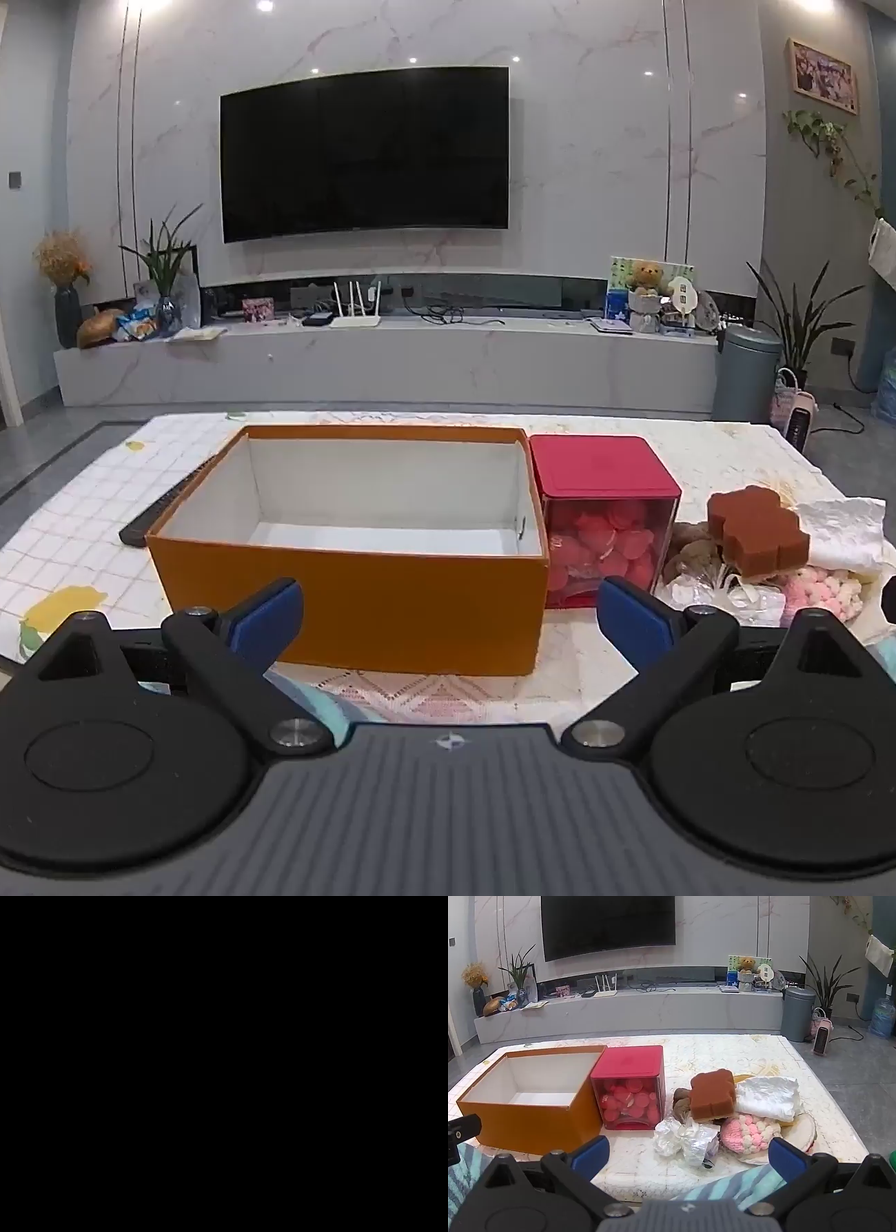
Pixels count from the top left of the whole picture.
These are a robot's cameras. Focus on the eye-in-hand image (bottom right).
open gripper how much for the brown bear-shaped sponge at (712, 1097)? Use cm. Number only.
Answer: 7.1
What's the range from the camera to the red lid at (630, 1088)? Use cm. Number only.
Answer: 39.8
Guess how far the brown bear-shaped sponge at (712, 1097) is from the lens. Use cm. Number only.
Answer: 36.4
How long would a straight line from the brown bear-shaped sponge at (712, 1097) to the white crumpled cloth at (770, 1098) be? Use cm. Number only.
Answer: 9.5
